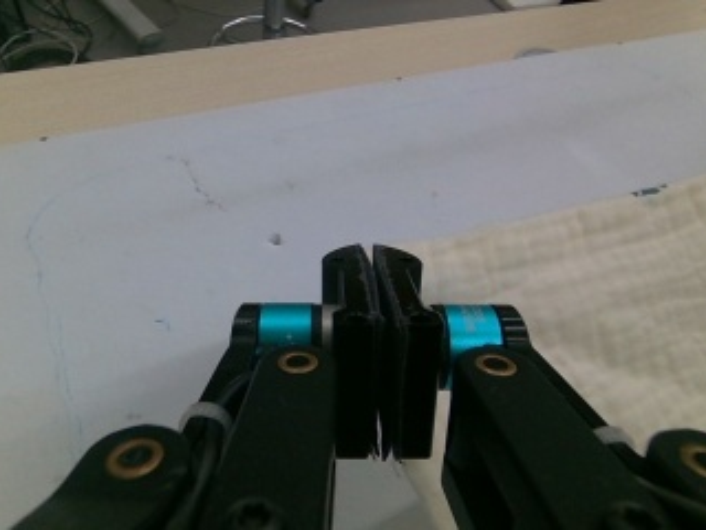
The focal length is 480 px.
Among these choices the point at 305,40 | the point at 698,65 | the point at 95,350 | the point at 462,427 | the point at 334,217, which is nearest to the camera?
the point at 462,427

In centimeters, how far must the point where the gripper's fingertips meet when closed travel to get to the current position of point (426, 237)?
11.5

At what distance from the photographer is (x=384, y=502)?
0.149 metres

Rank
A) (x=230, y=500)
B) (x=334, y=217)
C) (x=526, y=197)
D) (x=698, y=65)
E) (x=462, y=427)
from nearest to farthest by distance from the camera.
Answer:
(x=230, y=500) < (x=462, y=427) < (x=334, y=217) < (x=526, y=197) < (x=698, y=65)

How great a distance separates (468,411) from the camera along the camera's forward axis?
71 millimetres

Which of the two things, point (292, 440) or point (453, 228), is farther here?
point (453, 228)

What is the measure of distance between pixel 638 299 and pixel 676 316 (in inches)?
0.69

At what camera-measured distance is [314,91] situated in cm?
28.3

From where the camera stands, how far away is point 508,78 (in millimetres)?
333

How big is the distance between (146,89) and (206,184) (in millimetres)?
92

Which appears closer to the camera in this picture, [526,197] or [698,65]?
[526,197]

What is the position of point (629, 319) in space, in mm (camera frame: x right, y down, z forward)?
(117, 23, 212)

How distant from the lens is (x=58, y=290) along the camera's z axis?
0.169 meters

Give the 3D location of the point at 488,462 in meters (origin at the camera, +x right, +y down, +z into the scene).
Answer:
(0.018, 0.026, 0.064)

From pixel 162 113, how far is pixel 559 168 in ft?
0.735

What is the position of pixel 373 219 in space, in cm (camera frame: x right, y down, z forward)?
(0.9, -2.1, 22.2)

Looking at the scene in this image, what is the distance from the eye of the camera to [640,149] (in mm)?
308

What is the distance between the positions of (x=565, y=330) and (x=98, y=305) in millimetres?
183

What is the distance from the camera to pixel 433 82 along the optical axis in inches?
12.29

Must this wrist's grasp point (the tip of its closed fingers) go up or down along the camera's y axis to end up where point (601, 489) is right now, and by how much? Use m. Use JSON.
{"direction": "down", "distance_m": 0.017}

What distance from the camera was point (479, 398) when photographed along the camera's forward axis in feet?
0.219

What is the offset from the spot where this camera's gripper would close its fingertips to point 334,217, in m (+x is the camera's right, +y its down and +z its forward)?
(-0.011, -0.028, 0.105)

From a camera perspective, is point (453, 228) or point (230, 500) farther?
point (453, 228)

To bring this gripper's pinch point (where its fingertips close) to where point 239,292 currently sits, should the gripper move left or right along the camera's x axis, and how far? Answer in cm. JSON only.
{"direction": "left", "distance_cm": 4.7}

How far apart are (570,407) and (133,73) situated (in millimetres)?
290

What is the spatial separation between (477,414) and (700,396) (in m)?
0.180

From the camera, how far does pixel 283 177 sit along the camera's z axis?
227 mm
